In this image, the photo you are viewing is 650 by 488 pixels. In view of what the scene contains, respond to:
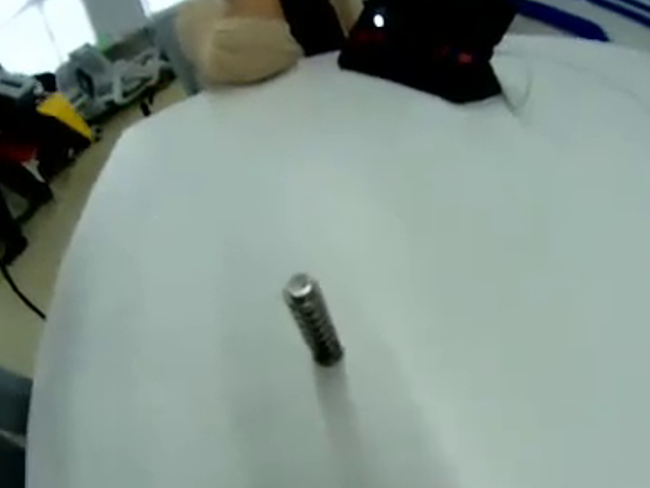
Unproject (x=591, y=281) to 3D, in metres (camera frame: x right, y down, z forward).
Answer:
(0.158, 0.015, 0.183)

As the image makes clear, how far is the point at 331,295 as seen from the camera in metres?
0.214

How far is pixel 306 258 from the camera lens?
0.240 metres

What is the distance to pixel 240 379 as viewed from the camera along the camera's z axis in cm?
18.8

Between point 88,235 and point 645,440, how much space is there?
0.479 metres

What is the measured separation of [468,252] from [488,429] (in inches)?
4.31

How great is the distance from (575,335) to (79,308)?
357 mm

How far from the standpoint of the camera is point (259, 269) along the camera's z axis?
243 millimetres

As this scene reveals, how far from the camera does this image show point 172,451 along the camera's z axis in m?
0.166

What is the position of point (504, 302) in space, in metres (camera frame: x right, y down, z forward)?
(0.097, 0.030, 0.186)

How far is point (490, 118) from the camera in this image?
0.333 meters

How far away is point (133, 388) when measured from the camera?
199mm

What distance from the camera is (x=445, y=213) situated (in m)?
0.245

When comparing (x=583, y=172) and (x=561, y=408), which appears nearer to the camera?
(x=561, y=408)

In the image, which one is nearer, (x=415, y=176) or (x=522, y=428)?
(x=522, y=428)

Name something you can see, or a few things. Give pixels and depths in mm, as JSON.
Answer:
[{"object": "spring-clad pin", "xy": [315, 322], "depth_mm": 159}]

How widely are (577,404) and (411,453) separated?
0.086 meters

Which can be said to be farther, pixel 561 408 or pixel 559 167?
pixel 559 167
